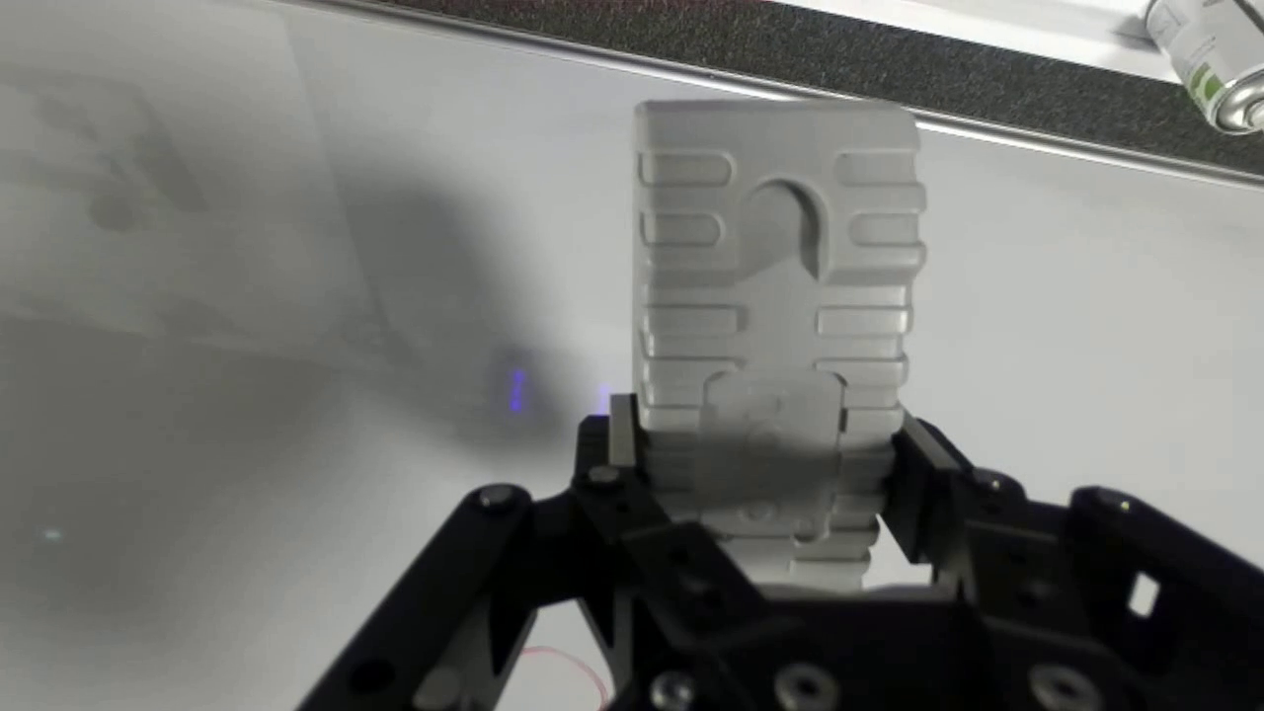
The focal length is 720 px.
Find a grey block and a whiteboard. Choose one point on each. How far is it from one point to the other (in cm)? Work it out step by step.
Grey block: at (775, 326), depth ≈ 13.9 cm
Whiteboard: at (1066, 326), depth ≈ 55.8 cm
Difference in the image plane ≈ 31.0 cm
Depth difference = 55.8 - 13.9 = 41.9 cm
Straight-line distance = √(difference in the image plane² + depth difference²) = √(31.0² + 41.9²) = 52.1 cm
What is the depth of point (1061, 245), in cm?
56.6
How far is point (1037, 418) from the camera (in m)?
0.555
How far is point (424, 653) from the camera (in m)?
0.086
